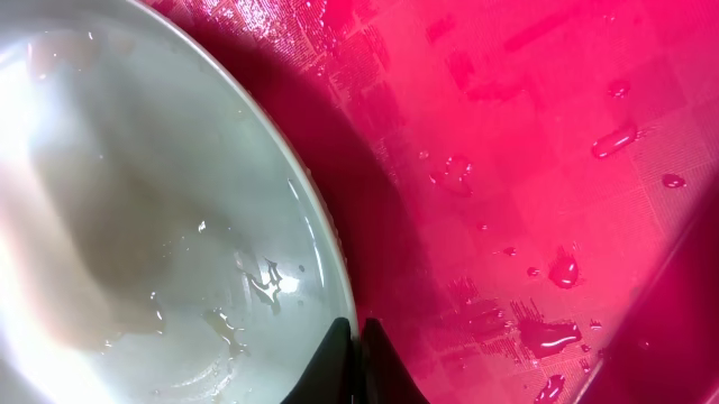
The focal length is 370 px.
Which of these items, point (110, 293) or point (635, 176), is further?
point (110, 293)

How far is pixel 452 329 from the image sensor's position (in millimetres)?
101

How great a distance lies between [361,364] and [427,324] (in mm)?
26

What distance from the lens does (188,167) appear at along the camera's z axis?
10.5 cm

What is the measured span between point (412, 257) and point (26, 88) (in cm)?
13.0

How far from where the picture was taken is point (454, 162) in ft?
0.288

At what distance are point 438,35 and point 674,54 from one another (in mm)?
46

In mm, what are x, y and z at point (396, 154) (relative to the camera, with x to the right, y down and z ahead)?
(10, -12, 91)

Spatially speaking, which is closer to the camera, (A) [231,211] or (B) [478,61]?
(B) [478,61]

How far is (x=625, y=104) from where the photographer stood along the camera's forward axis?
7.5 centimetres

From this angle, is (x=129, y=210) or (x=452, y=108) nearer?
(x=452, y=108)

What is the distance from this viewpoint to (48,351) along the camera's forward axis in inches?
5.75

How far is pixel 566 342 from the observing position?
0.093 metres

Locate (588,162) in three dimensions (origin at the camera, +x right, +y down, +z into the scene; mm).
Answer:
(51, -9, 80)

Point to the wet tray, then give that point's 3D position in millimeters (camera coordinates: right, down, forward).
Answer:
(539, 146), at (41, -12, 82)

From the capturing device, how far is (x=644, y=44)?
72mm

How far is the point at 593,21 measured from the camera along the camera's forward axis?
0.239ft

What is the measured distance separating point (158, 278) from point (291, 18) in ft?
0.304
